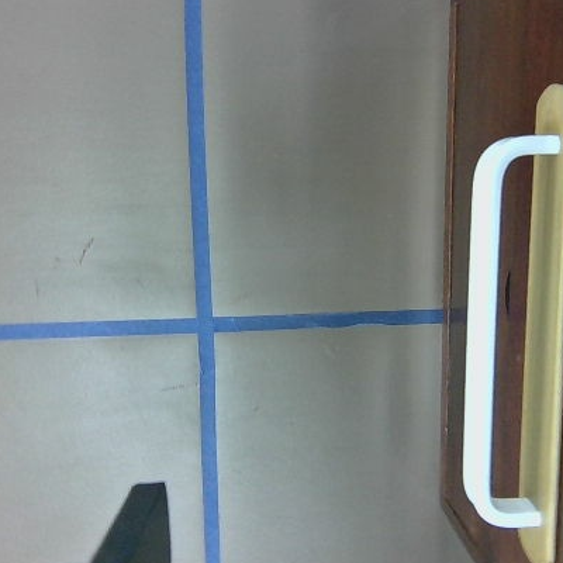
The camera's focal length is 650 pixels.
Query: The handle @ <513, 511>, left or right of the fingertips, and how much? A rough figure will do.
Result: 7 centimeters to the right
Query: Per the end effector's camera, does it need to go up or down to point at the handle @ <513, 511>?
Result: down
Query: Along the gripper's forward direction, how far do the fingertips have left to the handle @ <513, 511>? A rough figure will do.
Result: about 11 centimeters
